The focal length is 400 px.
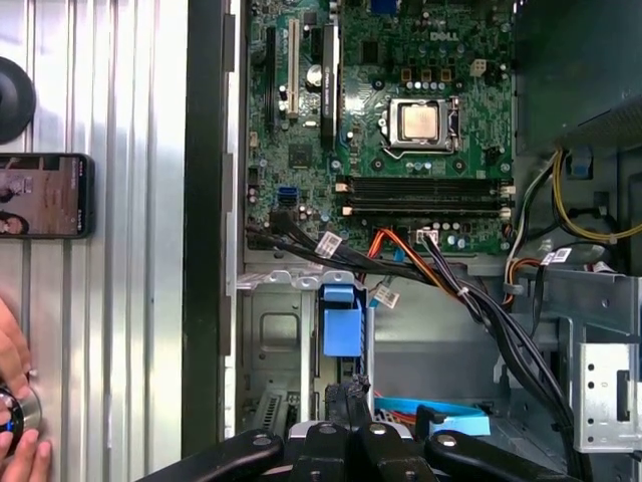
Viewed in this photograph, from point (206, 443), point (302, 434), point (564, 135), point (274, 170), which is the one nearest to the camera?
point (302, 434)

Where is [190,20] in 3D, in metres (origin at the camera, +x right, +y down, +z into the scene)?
(-0.069, -0.118, 0.206)

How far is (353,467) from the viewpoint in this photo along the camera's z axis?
119mm

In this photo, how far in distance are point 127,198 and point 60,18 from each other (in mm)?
186

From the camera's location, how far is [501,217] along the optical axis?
1.178 feet

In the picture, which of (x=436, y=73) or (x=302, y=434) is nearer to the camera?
(x=302, y=434)

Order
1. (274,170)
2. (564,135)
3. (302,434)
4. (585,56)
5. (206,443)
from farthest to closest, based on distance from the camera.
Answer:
(274,170) → (564,135) → (585,56) → (206,443) → (302,434)

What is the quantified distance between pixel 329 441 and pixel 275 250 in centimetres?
26.7

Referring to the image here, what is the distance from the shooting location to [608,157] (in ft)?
1.22

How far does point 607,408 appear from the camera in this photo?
217 millimetres

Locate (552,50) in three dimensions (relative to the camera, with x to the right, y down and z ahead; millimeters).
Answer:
(187, -158, 318)

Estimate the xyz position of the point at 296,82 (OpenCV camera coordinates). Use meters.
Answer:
(-0.022, -0.144, 0.351)

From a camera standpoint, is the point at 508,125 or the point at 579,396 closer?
the point at 579,396

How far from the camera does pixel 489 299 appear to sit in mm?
307

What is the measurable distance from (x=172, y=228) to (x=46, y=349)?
16.7 cm

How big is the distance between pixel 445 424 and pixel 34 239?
0.39 m

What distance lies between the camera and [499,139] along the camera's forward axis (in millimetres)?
366

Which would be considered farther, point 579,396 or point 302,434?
point 579,396

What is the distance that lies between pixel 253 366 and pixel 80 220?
0.684 feet

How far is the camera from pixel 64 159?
1.191ft

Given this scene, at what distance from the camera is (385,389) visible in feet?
1.24

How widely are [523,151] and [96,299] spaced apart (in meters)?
0.42

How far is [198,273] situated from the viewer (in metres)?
0.20
